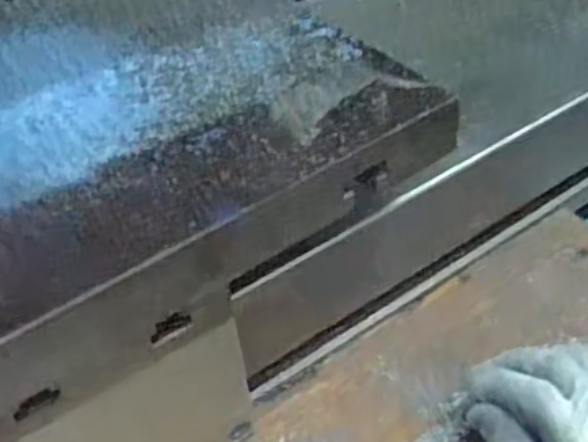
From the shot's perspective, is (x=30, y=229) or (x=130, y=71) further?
(x=130, y=71)

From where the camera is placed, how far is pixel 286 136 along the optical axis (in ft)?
1.17

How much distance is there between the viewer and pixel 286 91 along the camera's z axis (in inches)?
15.20

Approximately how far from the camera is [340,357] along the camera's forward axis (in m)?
0.46

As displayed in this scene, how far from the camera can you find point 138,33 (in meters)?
0.44

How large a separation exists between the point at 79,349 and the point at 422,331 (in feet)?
0.74

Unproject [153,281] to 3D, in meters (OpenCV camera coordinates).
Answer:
(-0.056, 0.024, 0.316)

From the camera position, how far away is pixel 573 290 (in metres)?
0.49

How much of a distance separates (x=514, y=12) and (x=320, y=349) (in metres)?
0.30

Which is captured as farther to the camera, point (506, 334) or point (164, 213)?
point (506, 334)

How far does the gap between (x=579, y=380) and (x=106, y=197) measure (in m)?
0.23

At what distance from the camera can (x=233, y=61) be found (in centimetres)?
41.0

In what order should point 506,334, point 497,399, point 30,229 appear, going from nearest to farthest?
point 30,229
point 497,399
point 506,334

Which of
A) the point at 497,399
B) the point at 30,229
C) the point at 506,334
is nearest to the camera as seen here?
the point at 30,229

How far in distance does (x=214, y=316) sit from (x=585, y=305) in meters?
0.26

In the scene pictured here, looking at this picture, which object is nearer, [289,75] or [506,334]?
[289,75]

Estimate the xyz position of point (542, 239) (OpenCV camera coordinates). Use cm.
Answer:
(16.8, 1.2, 51.6)

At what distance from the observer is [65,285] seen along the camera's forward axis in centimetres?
30.3

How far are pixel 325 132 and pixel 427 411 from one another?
17.3 cm

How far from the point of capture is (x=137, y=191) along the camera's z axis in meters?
0.34

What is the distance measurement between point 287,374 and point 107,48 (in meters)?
0.21

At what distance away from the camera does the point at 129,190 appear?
338 mm

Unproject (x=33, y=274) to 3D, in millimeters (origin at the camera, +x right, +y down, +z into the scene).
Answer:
(-101, 20, 306)
